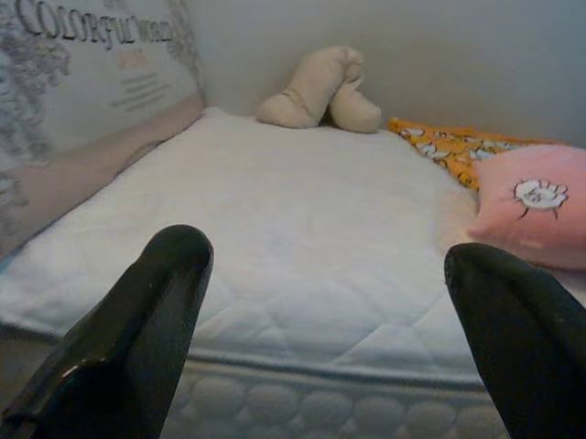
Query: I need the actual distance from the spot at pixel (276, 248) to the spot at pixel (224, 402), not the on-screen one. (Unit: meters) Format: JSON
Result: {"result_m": 0.219}
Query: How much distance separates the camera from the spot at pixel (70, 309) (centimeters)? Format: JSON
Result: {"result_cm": 43.3}
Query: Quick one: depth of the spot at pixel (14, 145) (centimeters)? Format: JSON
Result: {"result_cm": 51.2}
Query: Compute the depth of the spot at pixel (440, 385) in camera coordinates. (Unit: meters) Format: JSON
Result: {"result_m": 0.463}
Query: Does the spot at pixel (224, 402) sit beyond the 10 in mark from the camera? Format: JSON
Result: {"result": true}
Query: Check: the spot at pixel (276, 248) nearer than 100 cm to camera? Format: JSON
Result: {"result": true}
